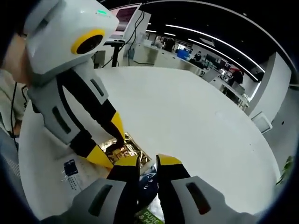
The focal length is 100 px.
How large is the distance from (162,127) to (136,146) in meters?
0.072

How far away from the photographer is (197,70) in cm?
224.7

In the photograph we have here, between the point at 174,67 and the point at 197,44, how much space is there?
3539 mm

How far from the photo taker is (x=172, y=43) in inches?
133.92

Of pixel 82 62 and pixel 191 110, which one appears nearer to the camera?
pixel 82 62

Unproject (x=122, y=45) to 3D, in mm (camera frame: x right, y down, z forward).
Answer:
(-139, -369, 441)

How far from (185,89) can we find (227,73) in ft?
15.797

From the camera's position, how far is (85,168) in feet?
0.331

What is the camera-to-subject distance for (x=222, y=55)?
3.357 m

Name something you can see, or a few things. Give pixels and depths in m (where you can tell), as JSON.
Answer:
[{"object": "monitor", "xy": [121, 18]}, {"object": "blue label", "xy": [69, 175]}, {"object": "dark packet", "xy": [148, 179], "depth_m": 0.111}, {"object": "green printed packet", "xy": [147, 217]}]

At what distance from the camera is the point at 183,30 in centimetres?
343.7

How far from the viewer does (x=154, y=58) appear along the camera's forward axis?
334.2cm

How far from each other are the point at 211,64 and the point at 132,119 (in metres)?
5.375

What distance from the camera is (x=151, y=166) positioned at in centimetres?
13.2

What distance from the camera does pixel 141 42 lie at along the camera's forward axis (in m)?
2.979

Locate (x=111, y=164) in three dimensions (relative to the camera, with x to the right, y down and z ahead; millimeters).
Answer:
(-45, 64, 105)

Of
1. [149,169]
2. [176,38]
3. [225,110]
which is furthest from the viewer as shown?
[176,38]

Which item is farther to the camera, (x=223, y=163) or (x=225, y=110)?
(x=225, y=110)
